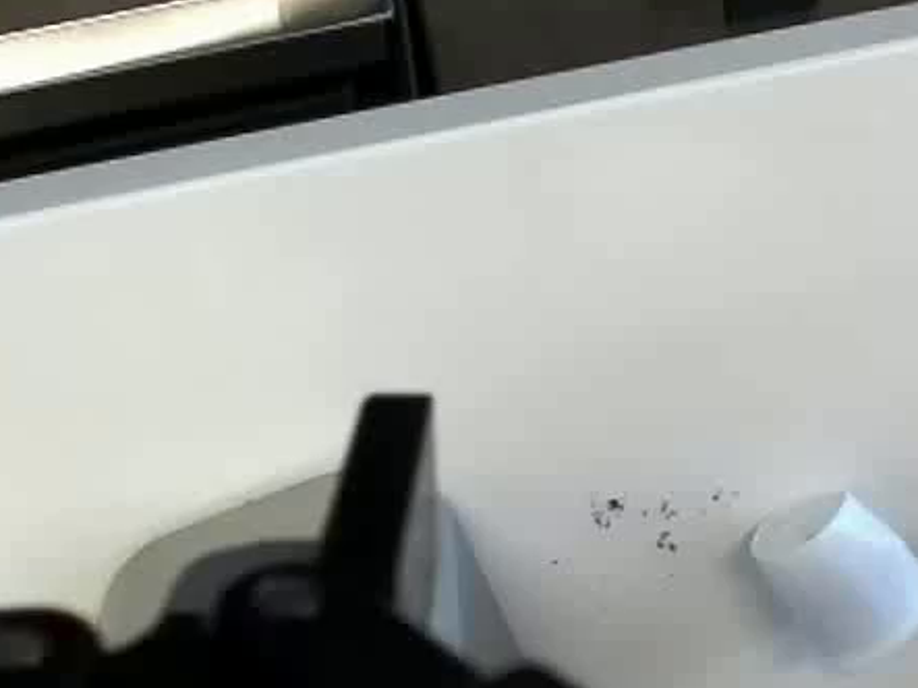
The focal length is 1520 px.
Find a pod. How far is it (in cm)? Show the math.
Position in the image: (844, 581)
Endpoints: (801, 500), (881, 653)
Size in the image = √((881 - 801)² + (653 - 500)²) = 173 px
Physical size ≈ 5.6 cm
Depth = focal length × physical size / size in the image = 1520 × 5.6 / 173 = 49.2 cm
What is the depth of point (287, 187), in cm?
44.8
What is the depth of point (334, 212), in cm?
45.2
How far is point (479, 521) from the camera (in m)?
0.498
